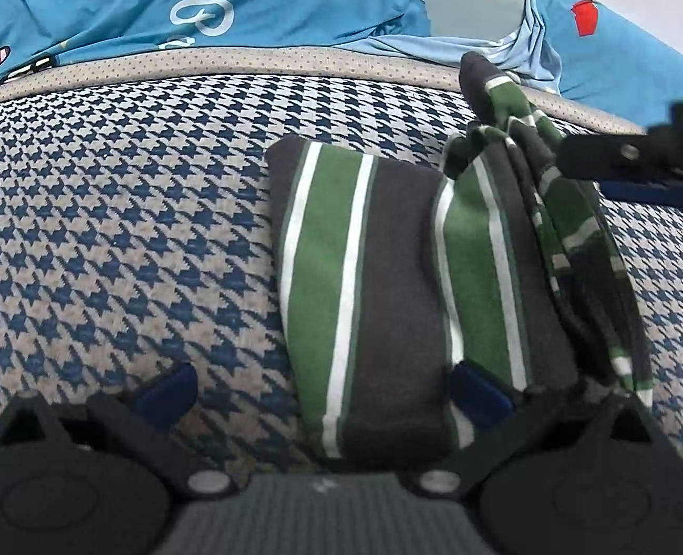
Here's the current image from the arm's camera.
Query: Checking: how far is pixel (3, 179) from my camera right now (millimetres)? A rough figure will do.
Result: 228 mm
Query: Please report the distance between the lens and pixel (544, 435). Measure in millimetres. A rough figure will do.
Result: 77 mm
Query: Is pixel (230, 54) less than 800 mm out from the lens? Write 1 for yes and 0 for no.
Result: 1
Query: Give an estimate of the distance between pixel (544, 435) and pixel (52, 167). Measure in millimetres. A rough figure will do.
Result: 346 mm
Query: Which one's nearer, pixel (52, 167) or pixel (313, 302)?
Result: pixel (313, 302)
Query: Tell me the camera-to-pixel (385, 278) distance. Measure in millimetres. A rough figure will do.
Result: 179 mm
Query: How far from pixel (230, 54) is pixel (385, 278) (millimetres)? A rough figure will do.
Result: 320 mm
